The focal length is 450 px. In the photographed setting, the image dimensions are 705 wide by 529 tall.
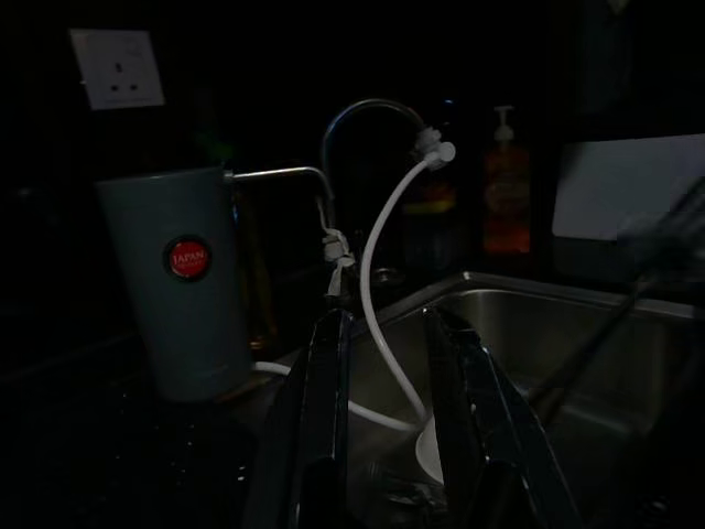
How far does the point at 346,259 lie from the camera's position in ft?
2.092

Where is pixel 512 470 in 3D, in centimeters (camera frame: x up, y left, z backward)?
(-3.1, -2.3, -6.4)

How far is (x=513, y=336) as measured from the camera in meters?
0.683

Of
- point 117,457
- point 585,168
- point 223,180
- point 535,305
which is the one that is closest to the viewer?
point 117,457

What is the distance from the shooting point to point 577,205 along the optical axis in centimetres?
85.8

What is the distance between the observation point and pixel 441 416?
0.084 meters

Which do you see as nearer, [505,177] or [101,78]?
[101,78]

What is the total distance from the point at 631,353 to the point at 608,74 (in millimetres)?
526

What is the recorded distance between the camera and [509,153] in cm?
76.1

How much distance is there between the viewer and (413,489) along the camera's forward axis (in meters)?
0.549

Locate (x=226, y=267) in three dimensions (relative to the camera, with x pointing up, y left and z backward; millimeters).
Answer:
(-12, 139, -484)

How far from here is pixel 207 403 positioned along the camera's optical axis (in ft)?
1.548

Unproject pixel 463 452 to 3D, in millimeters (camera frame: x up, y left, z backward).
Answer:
(-32, -18, -72)

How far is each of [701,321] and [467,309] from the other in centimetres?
29.9

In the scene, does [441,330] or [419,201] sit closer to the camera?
[441,330]

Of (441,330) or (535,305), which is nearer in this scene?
(441,330)

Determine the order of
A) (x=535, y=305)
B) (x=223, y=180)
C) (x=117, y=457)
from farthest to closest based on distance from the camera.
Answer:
(x=535, y=305)
(x=223, y=180)
(x=117, y=457)

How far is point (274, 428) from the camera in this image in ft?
0.231

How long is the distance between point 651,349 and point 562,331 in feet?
0.368

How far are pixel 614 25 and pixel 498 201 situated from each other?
37.2cm

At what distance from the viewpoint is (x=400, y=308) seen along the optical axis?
684 mm

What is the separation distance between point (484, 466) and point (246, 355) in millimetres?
488

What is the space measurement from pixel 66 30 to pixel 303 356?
578mm
